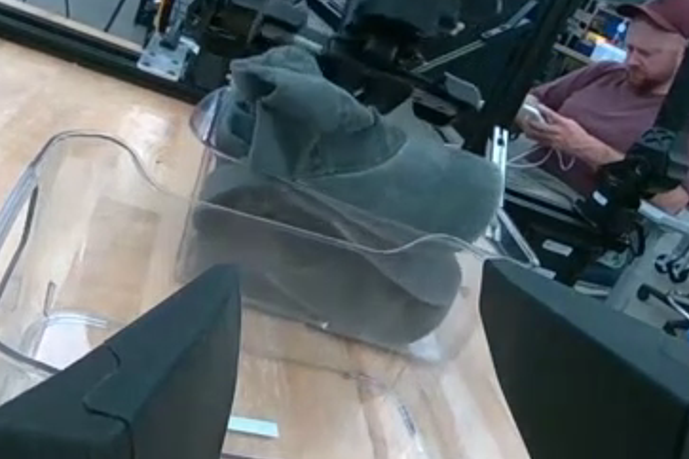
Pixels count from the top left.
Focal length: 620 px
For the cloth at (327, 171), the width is 16.6 cm.
